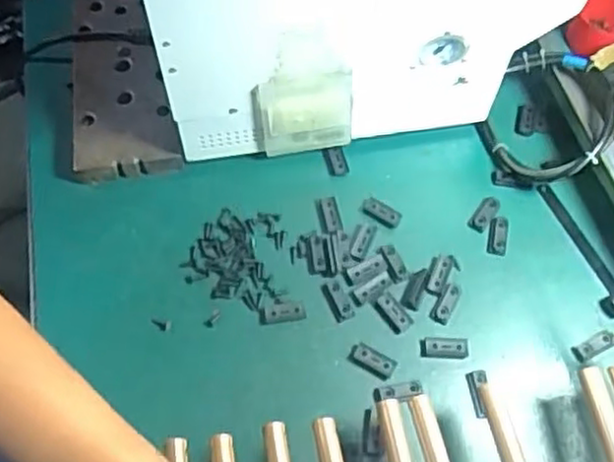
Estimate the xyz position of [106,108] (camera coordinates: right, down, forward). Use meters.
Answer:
(-0.203, -0.124, 0.687)

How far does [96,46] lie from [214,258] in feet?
0.90

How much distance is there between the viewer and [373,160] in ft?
2.25

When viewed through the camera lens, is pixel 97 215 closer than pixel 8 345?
No

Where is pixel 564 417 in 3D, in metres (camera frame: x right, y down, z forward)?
(0.206, 0.147, 0.577)

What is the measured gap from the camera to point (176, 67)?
0.54 meters

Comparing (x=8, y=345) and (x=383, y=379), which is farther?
(x=383, y=379)

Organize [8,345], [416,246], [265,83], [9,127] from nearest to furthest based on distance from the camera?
[8,345]
[265,83]
[416,246]
[9,127]

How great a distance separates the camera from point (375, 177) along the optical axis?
2.202 ft

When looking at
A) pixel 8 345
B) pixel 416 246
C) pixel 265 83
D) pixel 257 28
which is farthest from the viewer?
pixel 416 246

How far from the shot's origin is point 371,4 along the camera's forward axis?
1.689ft

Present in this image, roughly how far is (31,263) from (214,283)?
0.553 feet

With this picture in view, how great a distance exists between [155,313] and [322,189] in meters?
0.19

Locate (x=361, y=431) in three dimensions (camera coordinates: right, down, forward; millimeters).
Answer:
(42, 156, 565)

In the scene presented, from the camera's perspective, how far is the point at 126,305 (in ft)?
2.01

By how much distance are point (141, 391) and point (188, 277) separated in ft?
0.35

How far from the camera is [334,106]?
60.6 centimetres

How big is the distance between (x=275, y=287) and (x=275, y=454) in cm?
16.3

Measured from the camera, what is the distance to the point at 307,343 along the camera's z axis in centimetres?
60.1

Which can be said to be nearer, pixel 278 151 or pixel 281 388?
pixel 281 388

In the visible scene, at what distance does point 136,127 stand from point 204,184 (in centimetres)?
9.0

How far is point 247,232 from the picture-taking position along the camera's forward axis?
2.132 feet

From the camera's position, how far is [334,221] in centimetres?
64.9
